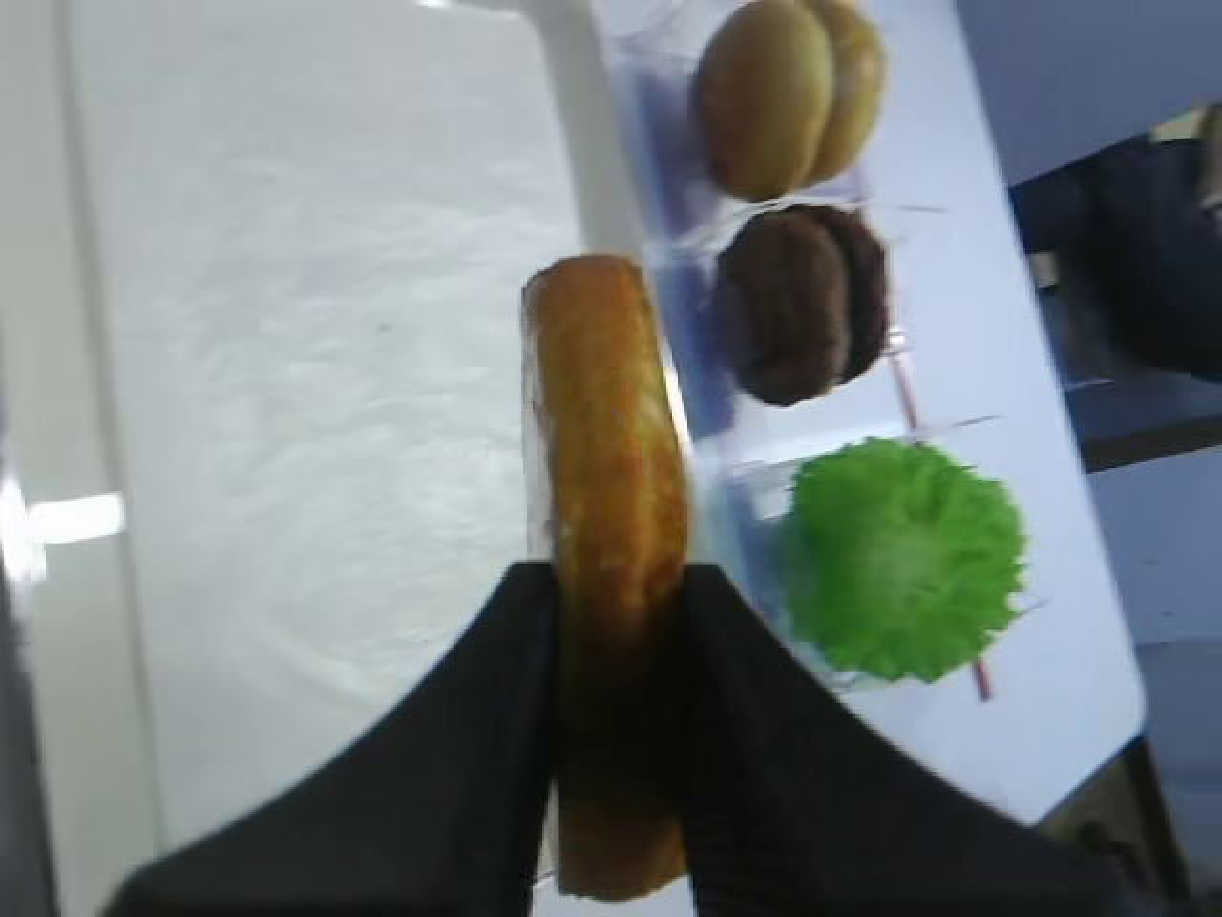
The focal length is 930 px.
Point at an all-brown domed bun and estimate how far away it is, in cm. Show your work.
Location: (783, 285)
Edges: (777, 212), (783, 405)
Size in the image = sqrt((783 - 777)**2 + (405 - 212)**2) = 193 px
Physical size ~ 8.8 cm
Depth = focal length * physical size / size in the image = 930 * 8.8 / 193 = 42.4 cm
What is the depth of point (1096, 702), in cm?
63.0
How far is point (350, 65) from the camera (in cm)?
37.5
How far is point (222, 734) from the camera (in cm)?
29.1
